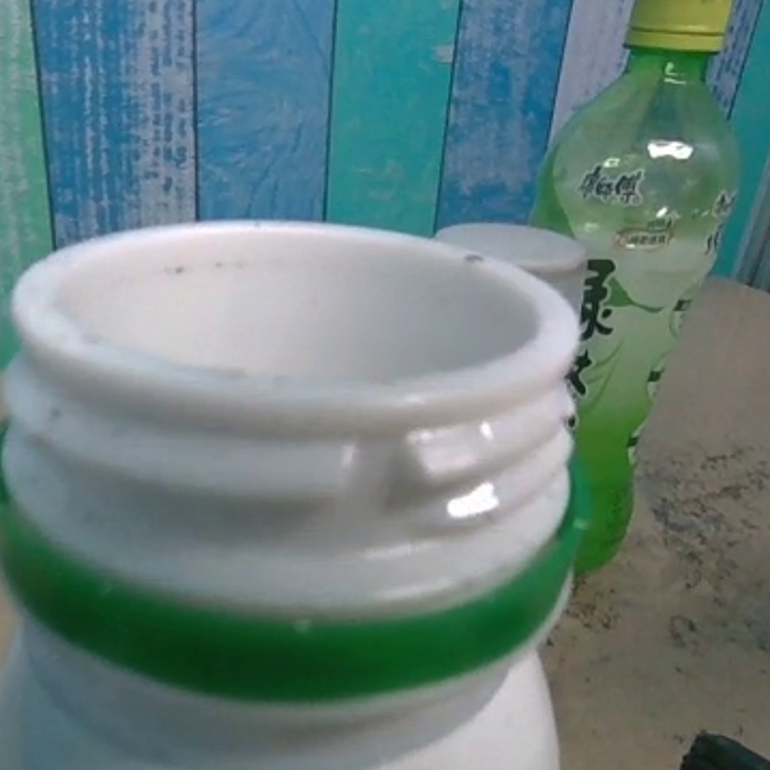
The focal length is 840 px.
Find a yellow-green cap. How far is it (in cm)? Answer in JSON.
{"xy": [680, 11], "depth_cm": 26.1}
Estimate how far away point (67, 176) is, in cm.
50.6
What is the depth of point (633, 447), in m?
0.335
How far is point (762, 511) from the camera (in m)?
0.415
